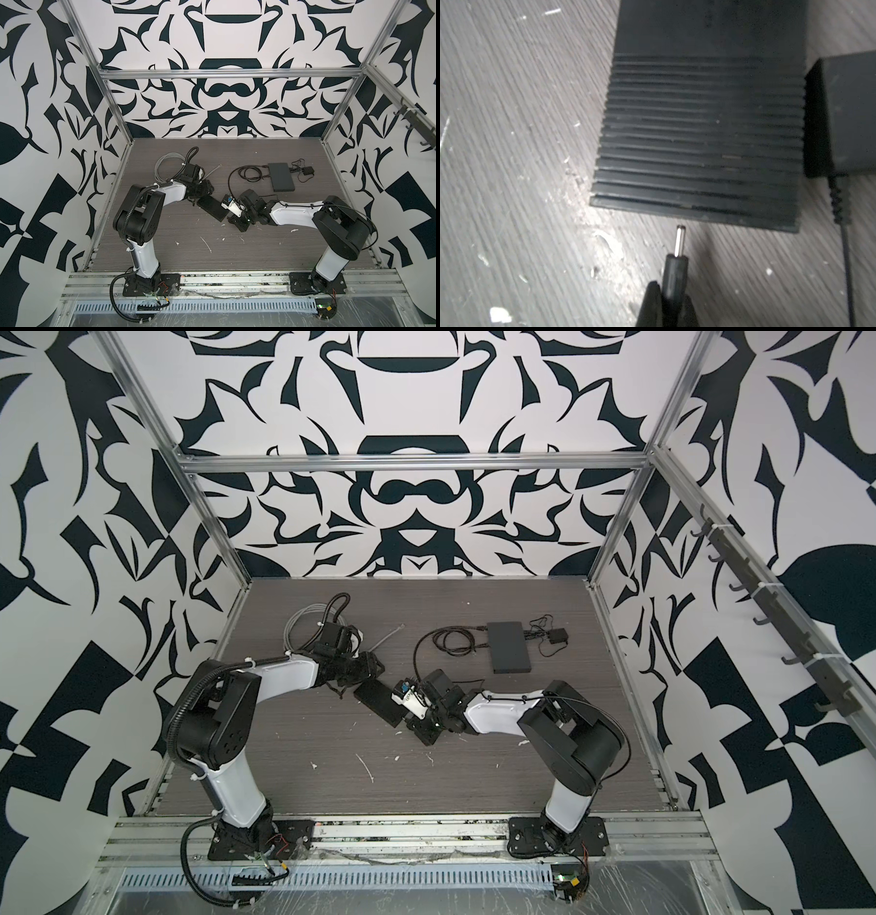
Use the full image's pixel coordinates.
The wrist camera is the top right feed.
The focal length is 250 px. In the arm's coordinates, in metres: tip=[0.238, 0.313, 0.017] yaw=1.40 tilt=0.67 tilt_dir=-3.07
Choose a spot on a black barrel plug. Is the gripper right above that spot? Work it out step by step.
Black barrel plug: pixel (675, 268)
Where the gripper would land: (679, 307)
Gap right in the picture ≈ 0.001 m
Gap up in the picture ≈ 0.016 m
Picture right, in the arm's axes = (cos(yaw), sin(yaw)) = (cos(1.40), sin(1.40)) = (0.170, 0.985)
Picture up, in the arm's axes = (-sin(yaw), cos(yaw)) = (-0.985, 0.170)
Move = gap right × picture right + gap up × picture up = 0.001 × (0.170, 0.985) + 0.016 × (-0.985, 0.170) = (-0.016, 0.004) m
Goal = tip + move = (0.238, 0.313) + (-0.016, 0.004) = (0.222, 0.317) m
Length of the move = √((-0.016)² + 0.004²) = 0.016 m
Lined up (within 0.02 m)? 0.016 < 0.02, so yes
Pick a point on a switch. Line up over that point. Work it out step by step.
Switch: pixel (703, 136)
Where the gripper would land: (679, 307)
Gap right in the picture ≈ 0.013 m
Gap up in the picture ≈ 0.057 m
Picture right, in the arm's axes = (cos(yaw), sin(yaw)) = (cos(1.40), sin(1.40)) = (0.170, 0.985)
Picture up, in the arm's axes = (-sin(yaw), cos(yaw)) = (-0.985, 0.170)
Move = gap right × picture right + gap up × picture up = 0.013 × (0.170, 0.985) + 0.057 × (-0.985, 0.170) = (-0.054, 0.022) m
Goal = tip + move = (0.238, 0.313) + (-0.054, 0.022) = (0.184, 0.335) m
Length of the move = √((-0.054)² + 0.022²) = 0.058 m
Already lined up (within 0.02 m)? 0.058 ≥ 0.02, so no
